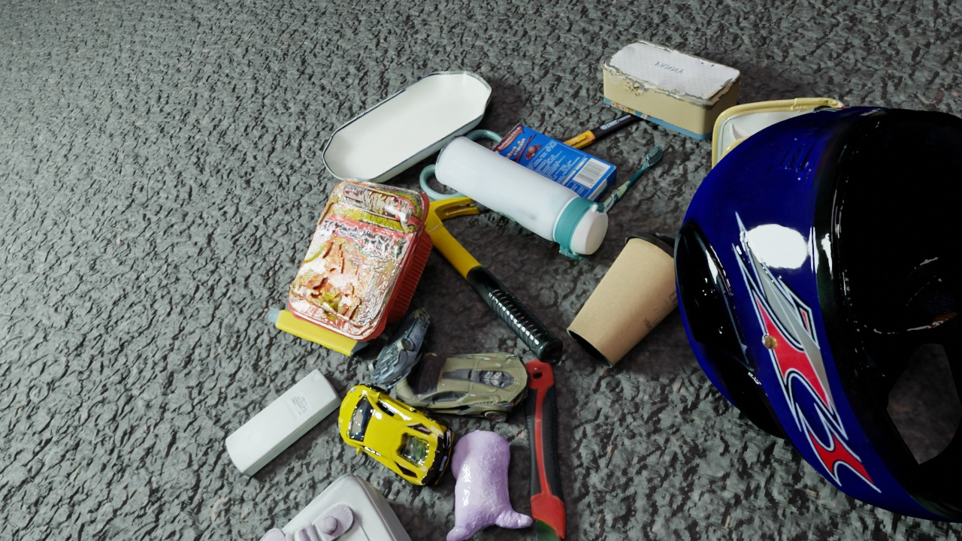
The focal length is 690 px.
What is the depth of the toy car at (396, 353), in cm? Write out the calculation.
Edges: (429, 315), (376, 386)
Physical size parallel to the image plane ≈ 9.9 cm
Size in pixels = √((429 − 376)² + (386 − 315)²) = 89 px
Depth = focal length × physical size ÷ size in pixels = 690 × 9.9 ÷ 89 = 76.8 cm
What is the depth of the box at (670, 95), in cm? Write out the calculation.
Edges: (603, 63), (736, 104)
Physical size parallel to the image plane ≈ 18.0 cm
Size in pixels = √((736 − 603)² + (104 − 63)²) = 139 px
Depth = focal length × physical size ÷ size in pixels = 690 × 18.0 ÷ 139 = 89.4 cm
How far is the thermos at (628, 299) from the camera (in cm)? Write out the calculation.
Edges: (673, 239), (594, 356)
Physical size parallel to the image plane ≈ 14.8 cm
Size in pixels = √((673 − 594)² + (356 − 239)²) = 141 px
Depth = focal length × physical size ÷ size in pixels = 690 × 14.8 ÷ 141 = 72.4 cm
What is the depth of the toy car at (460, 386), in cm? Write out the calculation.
Edges: (394, 386), (527, 386)
Physical size parallel to the image plane ≈ 14.3 cm
Size in pixels = 527 − 394 = 133 px
Depth = focal length × physical size ÷ size in pixels = 690 × 14.3 ÷ 133 = 74.2 cm
